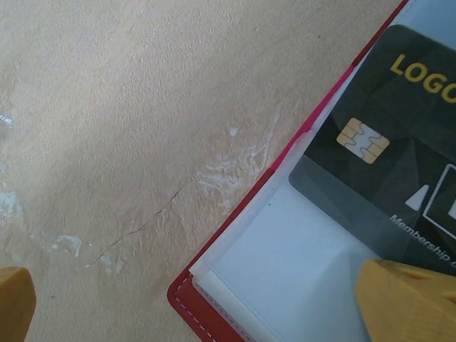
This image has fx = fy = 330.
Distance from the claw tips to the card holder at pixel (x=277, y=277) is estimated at 2.7 cm.
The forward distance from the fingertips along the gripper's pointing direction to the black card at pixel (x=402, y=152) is 1.0 cm.
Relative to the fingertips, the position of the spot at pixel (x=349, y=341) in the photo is lower.
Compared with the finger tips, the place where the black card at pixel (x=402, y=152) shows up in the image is higher.
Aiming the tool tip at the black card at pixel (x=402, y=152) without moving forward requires 5.7 cm right and 3.5 cm up.
